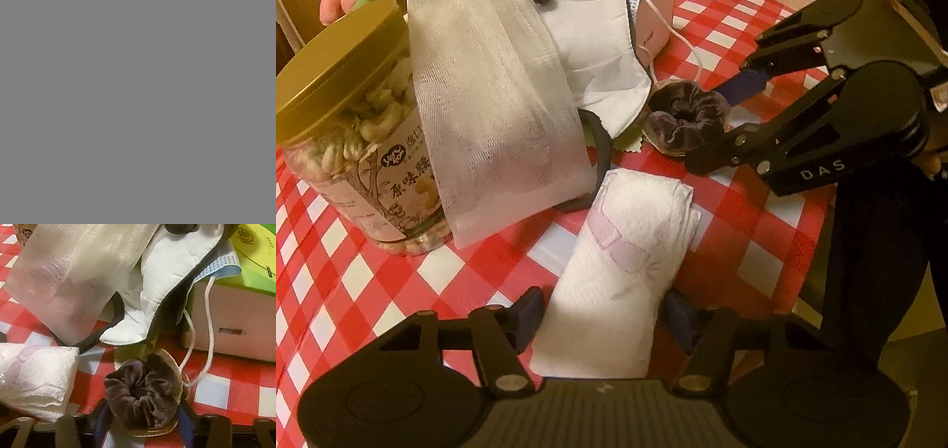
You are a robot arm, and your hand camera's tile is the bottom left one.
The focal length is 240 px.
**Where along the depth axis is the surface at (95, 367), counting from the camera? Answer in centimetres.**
19.4 centimetres

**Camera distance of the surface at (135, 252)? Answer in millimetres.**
173 millimetres

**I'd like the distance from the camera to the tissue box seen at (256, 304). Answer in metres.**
0.146 metres

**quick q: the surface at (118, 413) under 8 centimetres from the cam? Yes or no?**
no

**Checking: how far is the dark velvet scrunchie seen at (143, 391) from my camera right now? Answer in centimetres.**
15.4 centimetres

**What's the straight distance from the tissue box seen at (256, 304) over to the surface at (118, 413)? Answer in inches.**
4.6 inches

